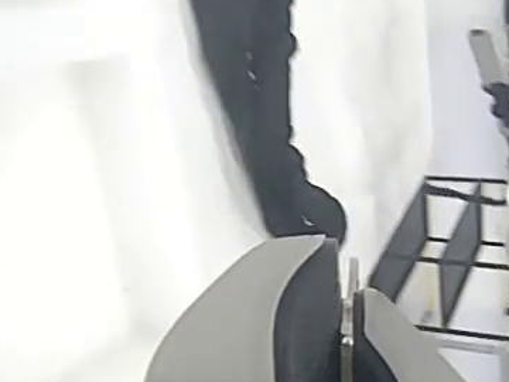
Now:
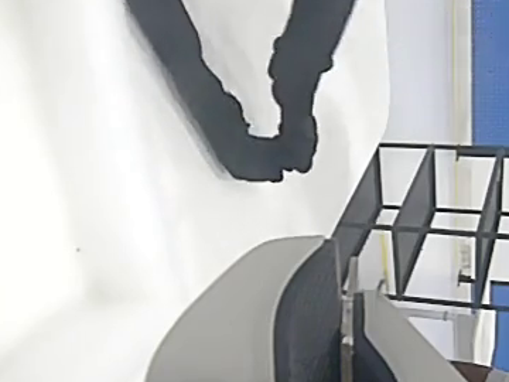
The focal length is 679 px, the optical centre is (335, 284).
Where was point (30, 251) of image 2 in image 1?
[80, 291]
